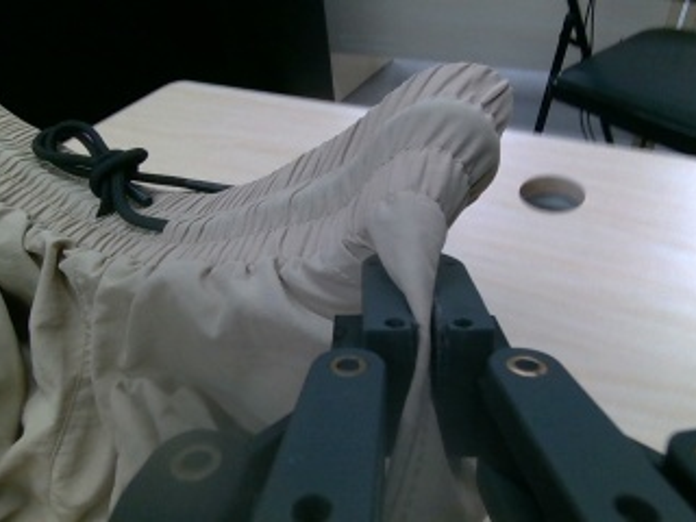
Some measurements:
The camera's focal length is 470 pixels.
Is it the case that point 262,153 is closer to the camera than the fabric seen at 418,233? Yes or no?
no

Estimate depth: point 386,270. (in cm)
Point 386,270 sits about 10.1 cm away.

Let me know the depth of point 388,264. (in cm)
The camera is 9.8 cm from point 388,264.

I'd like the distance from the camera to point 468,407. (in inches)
I'd say 3.2 in.

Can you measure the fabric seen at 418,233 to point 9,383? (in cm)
The distance is about 23.5 cm.

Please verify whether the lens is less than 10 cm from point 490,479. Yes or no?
yes

